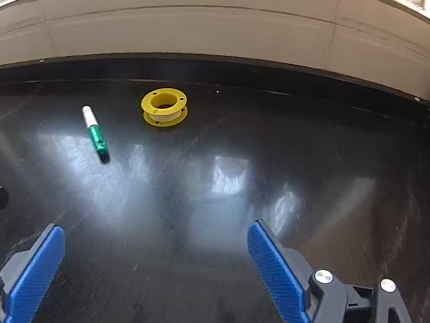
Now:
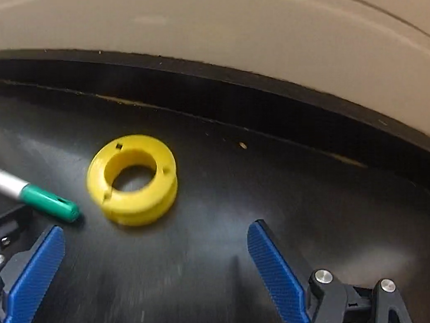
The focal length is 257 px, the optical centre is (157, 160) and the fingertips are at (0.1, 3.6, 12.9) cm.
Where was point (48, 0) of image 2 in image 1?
[99, 22]
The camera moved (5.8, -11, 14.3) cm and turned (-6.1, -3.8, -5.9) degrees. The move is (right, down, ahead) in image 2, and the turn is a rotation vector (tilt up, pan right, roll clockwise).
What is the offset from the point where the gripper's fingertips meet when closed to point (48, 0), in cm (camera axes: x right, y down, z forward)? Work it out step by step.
Same point in image 1: (99, 22)
Lens distortion: too large to triangulate
Depth by eye ≈ 19.0 cm
Right of the camera ≈ -10.1 cm
Down from the camera ≈ -14.9 cm
Offset = (right, down, depth) - fingertips = (-10.1, -14.9, 19.0) - (0.1, 3.6, 12.9) = (-10.2, -18.5, 6.1) cm
Between the fingers? no
